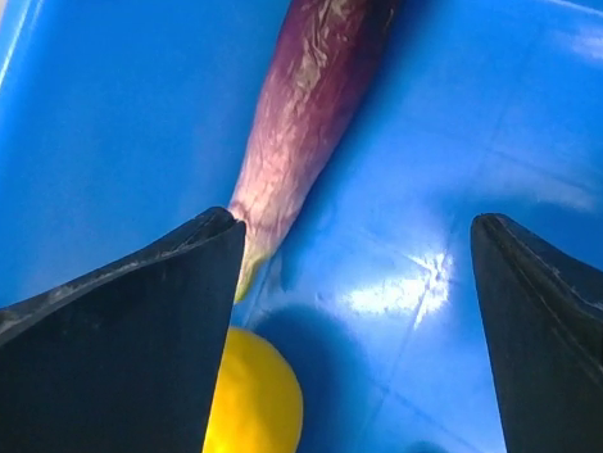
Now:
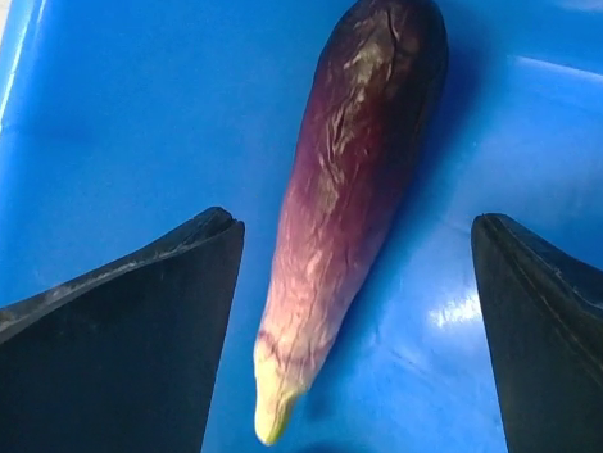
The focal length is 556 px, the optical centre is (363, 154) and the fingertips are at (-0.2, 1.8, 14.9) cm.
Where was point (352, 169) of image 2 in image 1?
[333, 54]
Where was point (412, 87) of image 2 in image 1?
out of view
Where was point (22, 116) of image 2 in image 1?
out of view
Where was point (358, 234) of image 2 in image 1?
[330, 113]
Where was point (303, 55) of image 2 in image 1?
out of view
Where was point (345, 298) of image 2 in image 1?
[313, 172]
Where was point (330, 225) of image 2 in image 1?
[308, 102]
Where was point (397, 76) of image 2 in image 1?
out of view
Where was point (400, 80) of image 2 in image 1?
out of view
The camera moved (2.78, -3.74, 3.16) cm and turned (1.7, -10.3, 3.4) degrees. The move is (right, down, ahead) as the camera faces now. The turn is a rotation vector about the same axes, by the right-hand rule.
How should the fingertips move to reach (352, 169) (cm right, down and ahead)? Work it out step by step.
Match in image 1: (333, 54)
Lens distortion: small
Corrected for the turn = (333, 54) rotated by (-1.7, 10.3, -3.4) degrees = (428, 69)
Parallax in y = 69 - 169 = -100 px
Pixels from centre = 69 - 154 = -85 px
Depth = (focal length * move down - pixels from centre * move ahead) / parallax = (556 * (-3.74) - (-85) * 3.16) / (-100) = (-2079.44 - (-268.6)) / (-100) = -1810.84 / (-100) = 18.1 cm
Right of the camera = (x - centre x) * depth / focal length = (352 - 363) * 18.1 / 556 = -0.4 cm
Down from the camera = (y - centre y) * depth / focal length = (169 - 154) * 18.1 / 556 = 0.5 cm
From the fingertips = (right, down, depth) - fingertips = (-0.4, 0.5, 18.1) - (-0.2, 1.8, 14.9) = (-0.2, -1.3, 3.2) cm
Between the fingers? no
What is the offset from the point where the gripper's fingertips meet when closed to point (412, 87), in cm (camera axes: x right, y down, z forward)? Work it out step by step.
Match in image 1: out of view, so can't triangulate
Depth ~ 17.3 cm
Right of the camera = (x - centre x) * depth / focal length = (412 - 363) * 17.3 / 556 = 1.5 cm
Down from the camera = (y - centre y) * depth / focal length = (87 - 154) * 17.3 / 556 = -2.1 cm
From the fingertips = (right, down, depth) - fingertips = (1.5, -2.1, 17.3) - (-0.2, 1.8, 14.9) = (1.7, -3.9, 2.4) cm
Between the fingers? no
